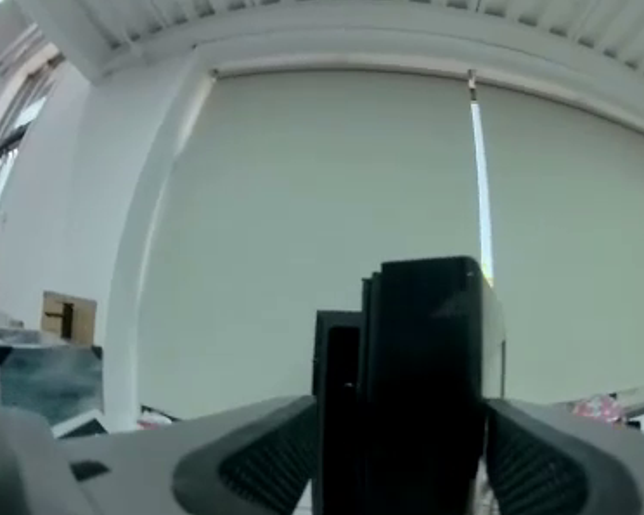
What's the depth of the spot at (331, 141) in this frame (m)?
Approximately 1.36 m.
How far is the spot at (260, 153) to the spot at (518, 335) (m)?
Estimated: 1.61 m.
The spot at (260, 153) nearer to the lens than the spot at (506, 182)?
no
